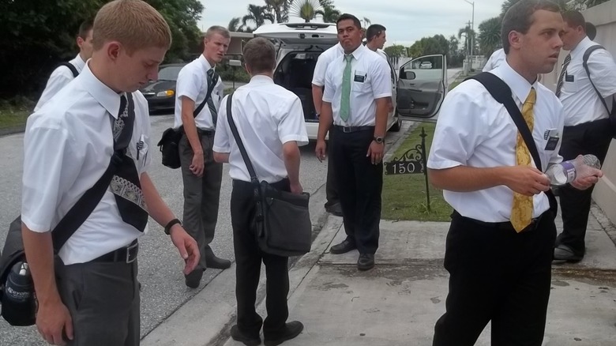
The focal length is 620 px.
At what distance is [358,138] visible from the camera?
5258 millimetres

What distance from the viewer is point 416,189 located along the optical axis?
321 inches

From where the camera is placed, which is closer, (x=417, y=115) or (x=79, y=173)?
(x=79, y=173)

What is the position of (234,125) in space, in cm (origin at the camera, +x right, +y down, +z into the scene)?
(-45, -30, 387)

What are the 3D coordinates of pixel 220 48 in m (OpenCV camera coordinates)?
(-0.71, -1.00, 5.05)

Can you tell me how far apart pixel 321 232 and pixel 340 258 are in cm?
96

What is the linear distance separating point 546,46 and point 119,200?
1.80 meters

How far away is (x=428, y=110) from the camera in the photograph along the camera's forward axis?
8188 millimetres

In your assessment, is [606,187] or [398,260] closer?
[398,260]

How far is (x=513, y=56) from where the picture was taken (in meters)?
2.69

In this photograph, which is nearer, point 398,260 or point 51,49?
point 398,260

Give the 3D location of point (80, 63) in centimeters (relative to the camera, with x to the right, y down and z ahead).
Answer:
(-159, -77, 437)

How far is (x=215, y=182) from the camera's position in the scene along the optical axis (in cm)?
518

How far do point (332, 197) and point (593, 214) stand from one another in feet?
9.21

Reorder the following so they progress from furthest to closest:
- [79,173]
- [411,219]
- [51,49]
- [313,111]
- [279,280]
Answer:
[51,49]
[313,111]
[411,219]
[279,280]
[79,173]

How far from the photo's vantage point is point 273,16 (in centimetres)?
5344

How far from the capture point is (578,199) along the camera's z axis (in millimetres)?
5098

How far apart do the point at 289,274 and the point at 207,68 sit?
1812 millimetres

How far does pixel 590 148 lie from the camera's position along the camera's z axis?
16.6 ft

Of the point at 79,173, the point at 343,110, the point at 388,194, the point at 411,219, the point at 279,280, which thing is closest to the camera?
the point at 79,173

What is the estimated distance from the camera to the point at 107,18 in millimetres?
2043

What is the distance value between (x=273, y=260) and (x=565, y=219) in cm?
271

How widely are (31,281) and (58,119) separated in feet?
1.82
